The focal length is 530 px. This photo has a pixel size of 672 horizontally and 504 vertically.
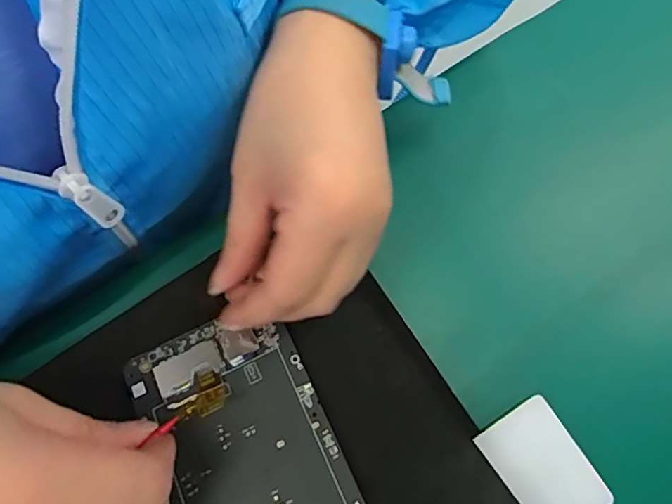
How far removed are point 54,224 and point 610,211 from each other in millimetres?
818

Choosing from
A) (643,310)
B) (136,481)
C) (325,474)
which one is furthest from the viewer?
(643,310)

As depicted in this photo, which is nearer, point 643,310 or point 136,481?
point 136,481

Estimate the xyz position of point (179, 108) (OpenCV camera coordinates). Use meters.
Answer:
(-0.062, -0.058, 0.210)

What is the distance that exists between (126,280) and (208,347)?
0.213 ft

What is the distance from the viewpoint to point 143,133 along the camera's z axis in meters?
0.204

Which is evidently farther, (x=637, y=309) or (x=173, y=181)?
(x=637, y=309)

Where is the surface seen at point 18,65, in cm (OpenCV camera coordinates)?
(-10.5, -6.2, 17.5)

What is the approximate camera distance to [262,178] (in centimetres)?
20.8

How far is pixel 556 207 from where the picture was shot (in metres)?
0.879

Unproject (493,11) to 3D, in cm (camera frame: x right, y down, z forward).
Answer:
(8.4, -12.8, 27.0)

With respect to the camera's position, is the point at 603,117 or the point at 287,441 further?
the point at 603,117

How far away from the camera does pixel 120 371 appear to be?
0.801 feet

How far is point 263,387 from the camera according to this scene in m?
0.240

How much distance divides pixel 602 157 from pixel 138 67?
80.2 centimetres

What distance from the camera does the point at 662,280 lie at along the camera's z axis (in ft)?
2.496

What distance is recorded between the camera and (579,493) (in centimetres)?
24.4

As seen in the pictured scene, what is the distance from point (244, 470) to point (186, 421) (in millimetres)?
32

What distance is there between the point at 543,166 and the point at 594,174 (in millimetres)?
84

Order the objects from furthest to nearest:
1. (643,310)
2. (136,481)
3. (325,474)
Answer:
(643,310) > (325,474) > (136,481)

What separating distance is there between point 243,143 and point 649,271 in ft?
2.484

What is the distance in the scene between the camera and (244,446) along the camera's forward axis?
23.3 cm

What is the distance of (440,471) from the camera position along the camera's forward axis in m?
0.231
